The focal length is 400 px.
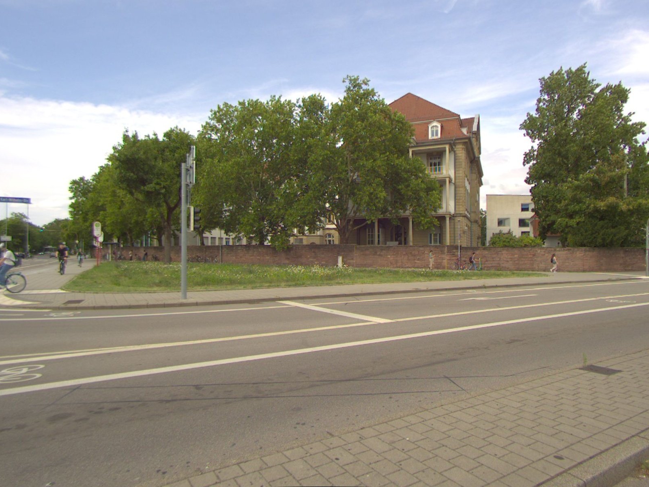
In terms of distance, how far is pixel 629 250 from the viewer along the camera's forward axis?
41030 mm

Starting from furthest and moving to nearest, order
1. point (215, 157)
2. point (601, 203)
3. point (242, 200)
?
point (242, 200), point (215, 157), point (601, 203)

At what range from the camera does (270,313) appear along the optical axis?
10.5 meters

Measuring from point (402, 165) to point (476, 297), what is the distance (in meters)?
26.9

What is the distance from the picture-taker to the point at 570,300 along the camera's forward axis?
1337 cm

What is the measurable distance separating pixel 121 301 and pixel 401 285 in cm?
1159

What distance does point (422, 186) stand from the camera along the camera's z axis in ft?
141

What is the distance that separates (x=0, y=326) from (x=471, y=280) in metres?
20.1

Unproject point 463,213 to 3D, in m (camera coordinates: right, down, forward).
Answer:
(18.02, -3.71, 51.66)

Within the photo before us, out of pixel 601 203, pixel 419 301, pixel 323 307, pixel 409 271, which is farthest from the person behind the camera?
pixel 601 203

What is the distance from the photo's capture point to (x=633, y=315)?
971cm

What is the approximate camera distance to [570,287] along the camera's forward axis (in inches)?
759

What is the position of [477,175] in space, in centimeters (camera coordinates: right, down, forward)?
(2811, -1203, 7332)

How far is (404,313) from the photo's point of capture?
1051 cm

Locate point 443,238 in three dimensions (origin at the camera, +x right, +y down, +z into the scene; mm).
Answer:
(14434, -595, 48125)

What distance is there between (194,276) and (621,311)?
52.5 feet

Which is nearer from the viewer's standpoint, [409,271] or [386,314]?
[386,314]

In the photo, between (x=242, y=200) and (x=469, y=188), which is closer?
(x=242, y=200)

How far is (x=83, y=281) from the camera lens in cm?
1701

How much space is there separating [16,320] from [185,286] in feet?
22.7

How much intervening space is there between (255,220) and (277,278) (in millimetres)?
25109

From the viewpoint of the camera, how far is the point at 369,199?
38307 mm

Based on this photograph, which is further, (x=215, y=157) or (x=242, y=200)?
(x=242, y=200)
